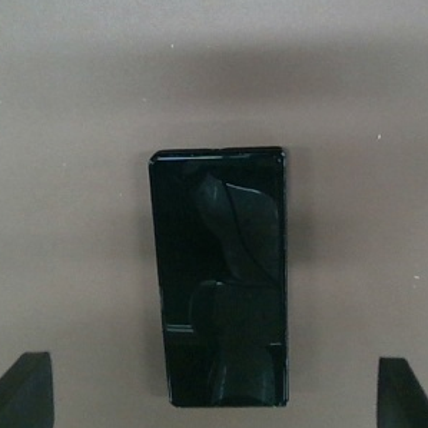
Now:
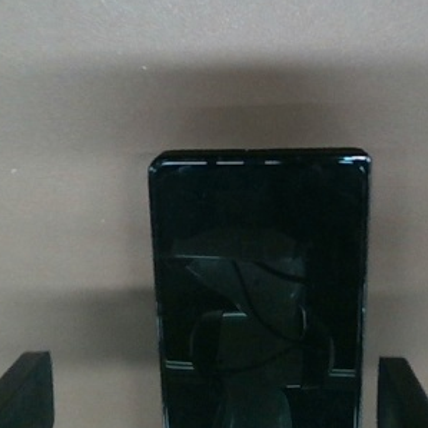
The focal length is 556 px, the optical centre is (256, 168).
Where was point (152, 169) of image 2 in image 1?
[151, 162]
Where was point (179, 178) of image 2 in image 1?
[168, 168]
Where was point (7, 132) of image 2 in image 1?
[60, 141]
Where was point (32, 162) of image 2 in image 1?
[75, 159]
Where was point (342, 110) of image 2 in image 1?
[268, 124]
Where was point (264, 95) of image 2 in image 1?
[219, 115]
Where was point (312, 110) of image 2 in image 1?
[249, 124]
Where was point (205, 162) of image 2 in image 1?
[183, 158]
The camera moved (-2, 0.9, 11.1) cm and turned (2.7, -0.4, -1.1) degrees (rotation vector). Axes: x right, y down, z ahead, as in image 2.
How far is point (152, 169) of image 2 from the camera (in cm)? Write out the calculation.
Match in image 1: (151, 162)
Lens distortion: small
Corrected for the turn = (151, 162) rotated by (-2.7, 0.4, 1.1) degrees = (155, 186)
Shift in y = 186 - 169 = 17 px
Pixels from centre = 186 - 168 = 18 px
Depth = (focal length * move down - pixels from centre * move ahead) / shift = (556 * 0.9 - 18 * 11.1) / 17 = (500.4 - 199.8) / 17 = 300.6 / 17 = 17.7 cm
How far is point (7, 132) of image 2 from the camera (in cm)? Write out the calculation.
Match in image 1: (60, 141)
Lens distortion: small
Corrected for the turn = (60, 141) rotated by (-2.7, 0.4, 1.1) degrees = (65, 164)
Shift in x = 65 - 7 = 58 px
Pixels from centre = 65 - 256 = -191 px
Depth = (focal length * move right - pixels from centre * move ahead) / shift = (556 * (-2) - (-191) * 11.1) / 58 = (-1112 - (-2120.1)) / 58 = 1008.1 / 58 = 17.4 cm
